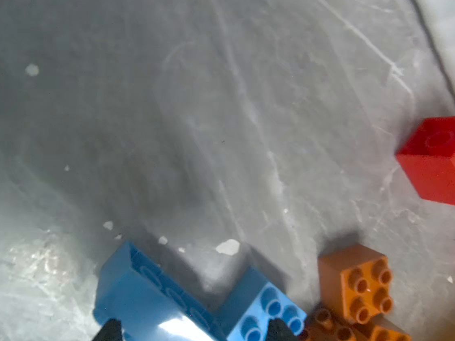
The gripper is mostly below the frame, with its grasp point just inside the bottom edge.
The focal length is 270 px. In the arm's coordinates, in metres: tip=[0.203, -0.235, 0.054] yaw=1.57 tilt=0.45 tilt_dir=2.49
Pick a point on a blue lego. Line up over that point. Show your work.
Blue lego: at (167, 321)
Going straight down, the gripper lands at: (185, 311)
Offset right in the image: about -0.007 m
Offset up in the image: about -0.003 m
Image right, in the arm's axes = (cos(yaw), sin(yaw)) = (cos(1.57), sin(1.57)) = (0.001, 1.000)
Image up, in the arm's axes = (-sin(yaw), cos(yaw)) = (-1.000, 0.001)
Move = offset right * image right + offset up * image up = -0.007 * (0.001, 1.000) + (-0.003) * (-1.000, 0.001) = (0.003, -0.007) m
Goal = tip + move = (0.203, -0.235) + (0.003, -0.007) = (0.206, -0.242) m
Length of the move = sqrt(0.003^2 + (-0.007)^2) = 0.008 m
Lined up before moving (within 0.02 m)? 0.008 < 0.02, so yes
